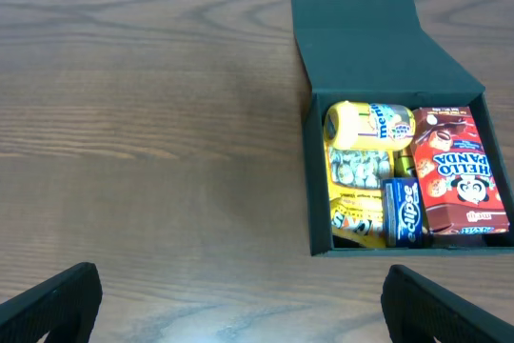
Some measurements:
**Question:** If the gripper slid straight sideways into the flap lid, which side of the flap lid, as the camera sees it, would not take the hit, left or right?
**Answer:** right

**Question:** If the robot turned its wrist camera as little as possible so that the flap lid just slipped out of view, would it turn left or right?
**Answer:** left

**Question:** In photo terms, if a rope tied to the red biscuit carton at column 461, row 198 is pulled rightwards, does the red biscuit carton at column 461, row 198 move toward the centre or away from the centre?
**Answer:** away from the centre

